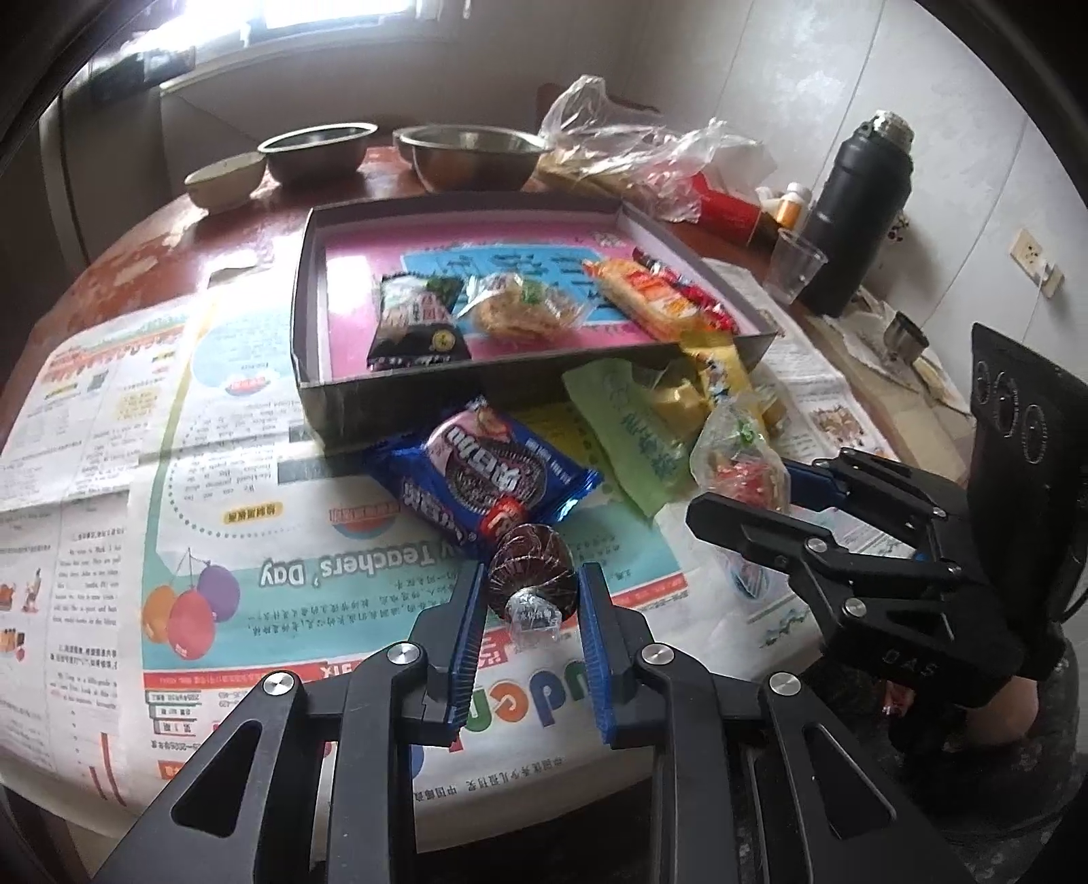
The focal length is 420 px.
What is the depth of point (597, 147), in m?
0.384
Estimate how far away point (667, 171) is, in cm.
37.1
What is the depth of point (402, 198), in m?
0.288
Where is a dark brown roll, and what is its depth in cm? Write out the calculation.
Pixel: (530, 559)
Endpoints: (488, 572), (574, 571)
Apparent span = √((574 - 488)² + (572 - 571)²) = 86 px
Actual span ≈ 2.5 cm
Depth = focal length · actual span / apparent span = 420 · 2.5 / 86 = 12.2 cm
